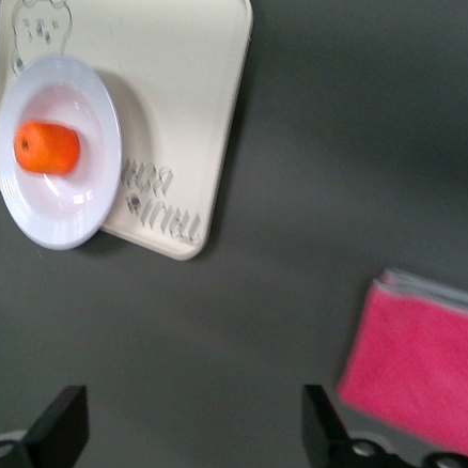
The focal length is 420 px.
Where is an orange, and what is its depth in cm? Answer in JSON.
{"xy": [47, 149], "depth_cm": 46.4}
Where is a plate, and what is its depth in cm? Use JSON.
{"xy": [98, 193], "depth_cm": 48.8}
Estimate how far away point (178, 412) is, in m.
0.475
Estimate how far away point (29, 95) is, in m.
0.531
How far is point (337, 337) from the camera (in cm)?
37.0
